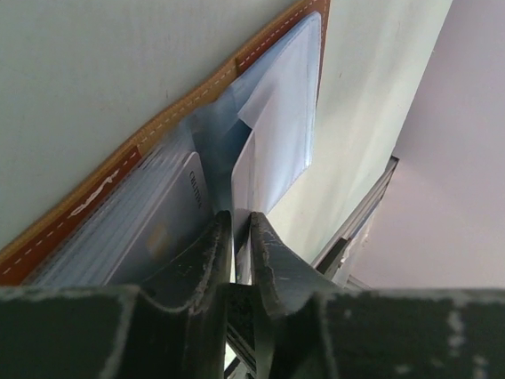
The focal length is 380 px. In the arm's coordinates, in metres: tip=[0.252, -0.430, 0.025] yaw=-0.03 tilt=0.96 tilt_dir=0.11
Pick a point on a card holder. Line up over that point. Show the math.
Card holder: at (22, 256)
Spot straight below the gripper: (210, 202)
Offset right in the picture ≈ -0.065 m
Offset up in the picture ≈ 0.042 m, ignoring height (the point only appears below the landing spot because of the viewpoint)
Picture right, in the arm's axes = (cos(yaw), sin(yaw)) = (cos(-0.03), sin(-0.03)) = (1.000, -0.030)
Picture up, in the arm's axes = (-sin(yaw), cos(yaw)) = (0.030, 1.000)
Move = offset right · picture right + offset up · picture up = -0.065 · (1.000, -0.030) + 0.042 · (0.030, 1.000) = (-0.064, 0.044) m
New position = tip + move = (0.252, -0.430) + (-0.064, 0.044) = (0.188, -0.386) m
Distance to move = √((-0.064)² + 0.044²) = 0.078 m
Already lined up (within 0.02 m)? 0.078 ≥ 0.02, so no
